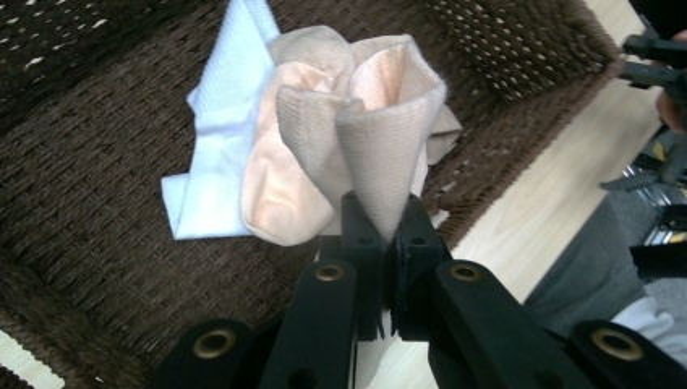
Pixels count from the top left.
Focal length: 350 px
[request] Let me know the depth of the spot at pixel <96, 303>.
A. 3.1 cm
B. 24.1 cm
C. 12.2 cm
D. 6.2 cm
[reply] B
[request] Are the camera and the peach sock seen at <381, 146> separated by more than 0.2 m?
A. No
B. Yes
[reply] A
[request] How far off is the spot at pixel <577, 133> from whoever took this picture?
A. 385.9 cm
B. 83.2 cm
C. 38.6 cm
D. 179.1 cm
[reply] C
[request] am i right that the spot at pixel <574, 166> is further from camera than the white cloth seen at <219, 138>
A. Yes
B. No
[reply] A
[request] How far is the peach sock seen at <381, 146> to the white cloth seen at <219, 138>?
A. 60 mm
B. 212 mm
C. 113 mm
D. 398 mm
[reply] B
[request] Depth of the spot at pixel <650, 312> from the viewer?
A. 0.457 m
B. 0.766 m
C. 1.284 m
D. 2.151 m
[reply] A
